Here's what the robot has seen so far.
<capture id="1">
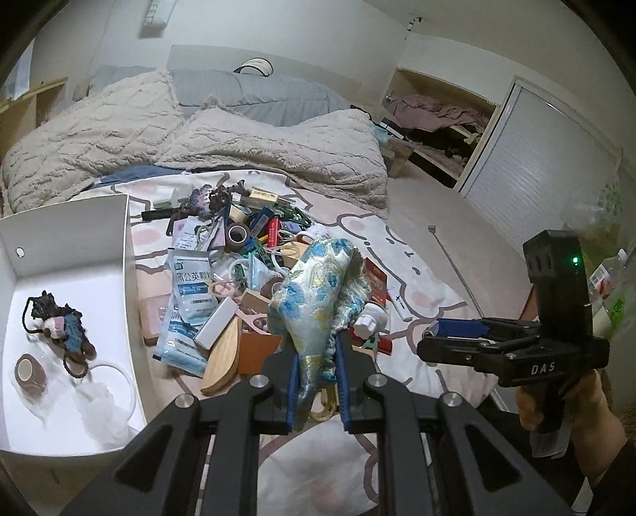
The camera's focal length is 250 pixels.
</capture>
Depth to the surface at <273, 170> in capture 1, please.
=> 0.561 m
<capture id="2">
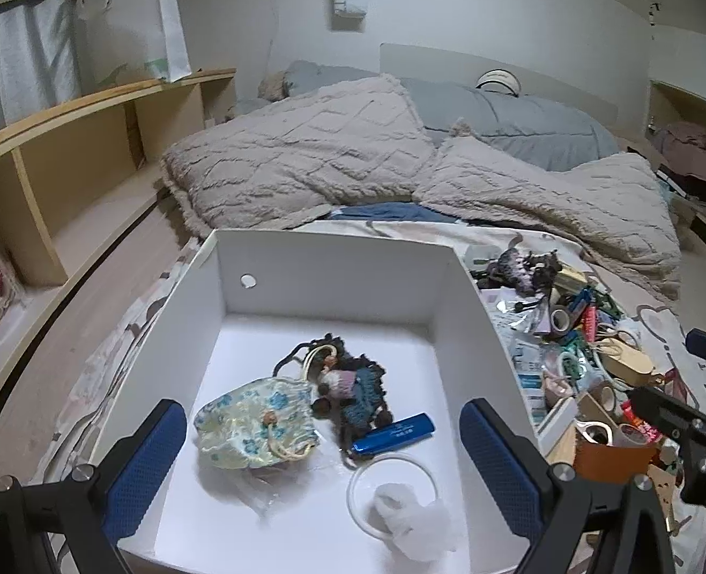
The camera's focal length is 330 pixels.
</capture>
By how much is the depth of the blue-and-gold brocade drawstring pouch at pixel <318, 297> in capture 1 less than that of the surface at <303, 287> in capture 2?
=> 0.248 m
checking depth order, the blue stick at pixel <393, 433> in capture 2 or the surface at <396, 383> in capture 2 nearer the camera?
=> the blue stick at pixel <393, 433> in capture 2
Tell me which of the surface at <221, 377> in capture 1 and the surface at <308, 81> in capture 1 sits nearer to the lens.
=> the surface at <221, 377> in capture 1
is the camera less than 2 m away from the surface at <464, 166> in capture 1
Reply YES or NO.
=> YES
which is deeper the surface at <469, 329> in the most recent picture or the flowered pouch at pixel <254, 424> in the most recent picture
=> the surface at <469, 329> in the most recent picture
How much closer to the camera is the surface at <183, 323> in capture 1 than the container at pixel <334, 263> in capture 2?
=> 0.098 m
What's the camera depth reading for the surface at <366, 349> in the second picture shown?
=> 0.353 m
